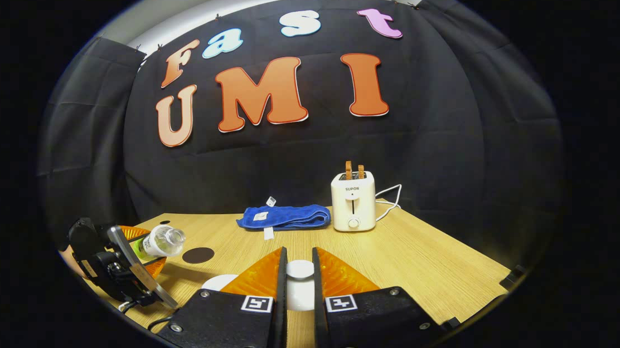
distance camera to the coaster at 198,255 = 332 mm
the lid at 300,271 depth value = 112 mm
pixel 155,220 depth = 583 mm
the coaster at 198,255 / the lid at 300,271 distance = 373 mm
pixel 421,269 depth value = 212 mm
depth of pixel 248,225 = 502 mm
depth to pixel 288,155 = 609 mm
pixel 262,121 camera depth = 586 mm
